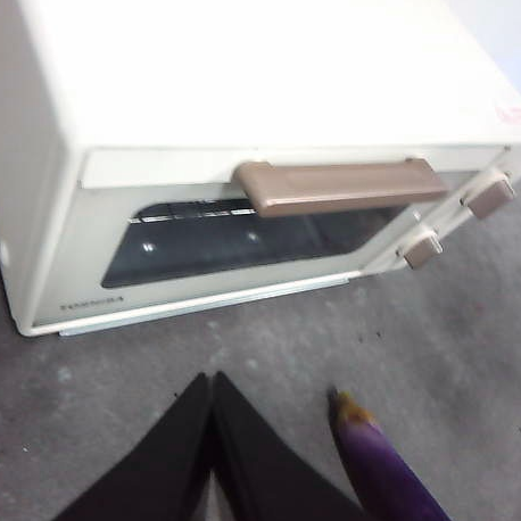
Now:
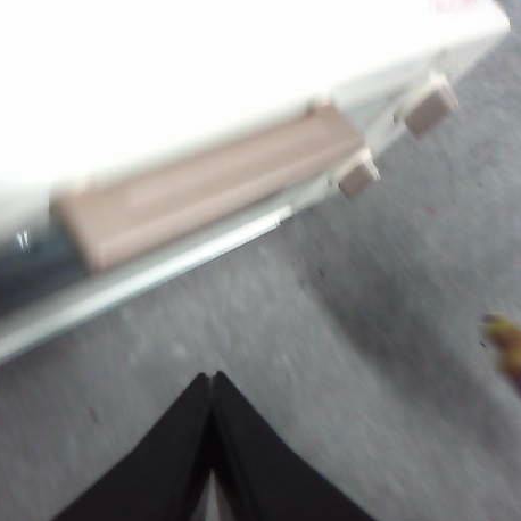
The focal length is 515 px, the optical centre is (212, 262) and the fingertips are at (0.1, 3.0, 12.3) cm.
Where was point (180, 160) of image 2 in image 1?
[320, 166]
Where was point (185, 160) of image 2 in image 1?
[323, 167]
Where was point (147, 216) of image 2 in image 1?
[297, 190]
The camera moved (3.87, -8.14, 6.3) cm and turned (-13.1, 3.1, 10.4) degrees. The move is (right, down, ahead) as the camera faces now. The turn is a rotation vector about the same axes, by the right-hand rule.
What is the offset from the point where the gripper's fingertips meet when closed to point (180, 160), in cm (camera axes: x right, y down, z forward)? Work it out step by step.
Match in image 1: (320, 166)
Lens distortion: small
With the camera's turn undone = (320, 166) rotated by (13.1, -3.1, -10.4) degrees = (267, 21)
Shift in y = 21 - 160 = -139 px
Pixels from centre = 21 - 262 = -241 px
Depth = (focal length · move down - pixels from centre · move ahead) / shift = (515 · (-8.14) - (-241) · 6.3) / (-139) = (-4192.1 - (-1518.3)) / (-139) = -2673.8 / (-139) = 19.2 cm
Right of the camera = (x - centre x) · depth / focal length = (180 - 212) · 19.2 / 515 = -1.2 cm
Down from the camera = (y - centre y) · depth / focal length = (160 - 262) · 19.2 / 515 = -3.8 cm
Offset = (right, down, depth) - fingertips = (-1.2, -3.8, 19.2) - (0.1, 3.0, 12.3) = (-1.3, -6.8, 6.9) cm
Between the fingers? no
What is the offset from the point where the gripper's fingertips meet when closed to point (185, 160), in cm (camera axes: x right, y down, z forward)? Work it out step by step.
Match in image 1: (323, 167)
Lens distortion: small
With the camera's turn undone = (323, 167) rotated by (13.1, -3.1, -10.4) degrees = (270, 22)
Shift in y = 22 - 160 = -138 px
Pixels from centre = 22 - 262 = -240 px
Depth = (focal length · move down - pixels from centre · move ahead) / shift = (515 · (-8.14) - (-240) · 6.3) / (-138) = (-4192.1 - (-1512)) / (-138) = -2680.1 / (-138) = 19.4 cm
Right of the camera = (x - centre x) · depth / focal length = (185 - 212) · 19.4 / 515 = -1.0 cm
Down from the camera = (y - centre y) · depth / focal length = (160 - 262) · 19.4 / 515 = -3.8 cm
Offset = (right, down, depth) - fingertips = (-1.0, -3.8, 19.4) - (0.1, 3.0, 12.3) = (-1.1, -6.8, 7.1) cm
Between the fingers? no
